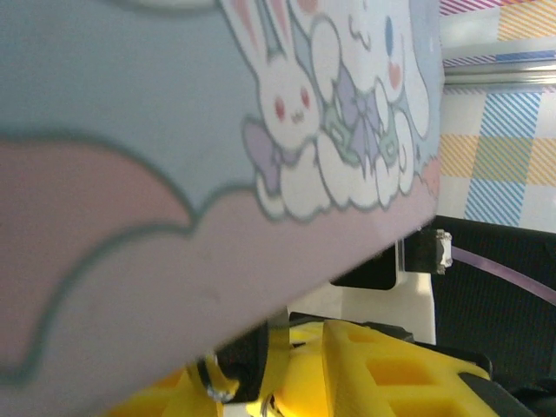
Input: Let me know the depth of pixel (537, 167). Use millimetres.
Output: It's about 616 millimetres away.
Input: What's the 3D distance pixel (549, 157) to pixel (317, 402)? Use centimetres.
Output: ~71.7 centimetres
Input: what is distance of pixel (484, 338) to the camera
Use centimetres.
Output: Somewhere near 43.1 centimetres.
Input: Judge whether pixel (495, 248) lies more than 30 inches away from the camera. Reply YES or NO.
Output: NO
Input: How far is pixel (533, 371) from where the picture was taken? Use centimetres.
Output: 40.0 centimetres from the camera.
